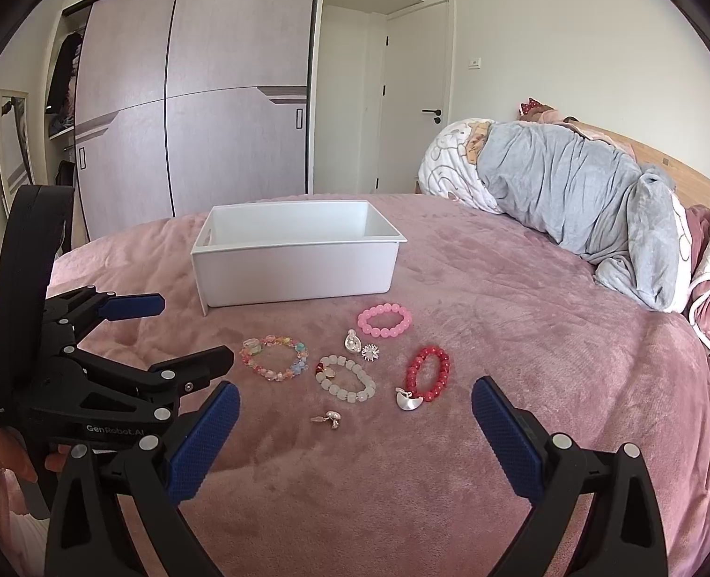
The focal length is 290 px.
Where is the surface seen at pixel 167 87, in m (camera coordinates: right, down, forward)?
(-1.094, -1.189, 1.104)

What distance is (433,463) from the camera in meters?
0.189

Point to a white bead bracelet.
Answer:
[345, 378]

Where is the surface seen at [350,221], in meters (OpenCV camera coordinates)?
(-0.009, -0.128, 0.537)

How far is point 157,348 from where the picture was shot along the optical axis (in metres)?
0.298

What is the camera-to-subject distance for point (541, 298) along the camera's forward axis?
18.15 inches

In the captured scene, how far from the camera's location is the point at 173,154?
52.74 inches

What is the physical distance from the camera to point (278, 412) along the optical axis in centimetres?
24.4

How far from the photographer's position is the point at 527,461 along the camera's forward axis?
0.061m

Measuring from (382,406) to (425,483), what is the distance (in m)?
0.096

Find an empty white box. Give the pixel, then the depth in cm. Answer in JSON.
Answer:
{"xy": [300, 272], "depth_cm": 38.8}

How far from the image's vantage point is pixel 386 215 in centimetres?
75.1

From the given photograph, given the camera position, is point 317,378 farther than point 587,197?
No

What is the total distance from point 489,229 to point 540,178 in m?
0.275

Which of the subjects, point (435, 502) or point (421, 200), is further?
point (421, 200)

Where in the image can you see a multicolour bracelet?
(275,358)

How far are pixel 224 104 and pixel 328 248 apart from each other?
1618 mm

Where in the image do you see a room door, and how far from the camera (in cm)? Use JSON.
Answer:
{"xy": [417, 98], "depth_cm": 191.2}

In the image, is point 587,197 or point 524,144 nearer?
point 587,197

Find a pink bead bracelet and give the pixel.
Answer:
(384, 320)

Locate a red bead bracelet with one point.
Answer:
[427, 375]

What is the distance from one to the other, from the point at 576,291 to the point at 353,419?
55.1 centimetres

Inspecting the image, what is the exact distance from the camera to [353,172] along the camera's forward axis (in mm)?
2618
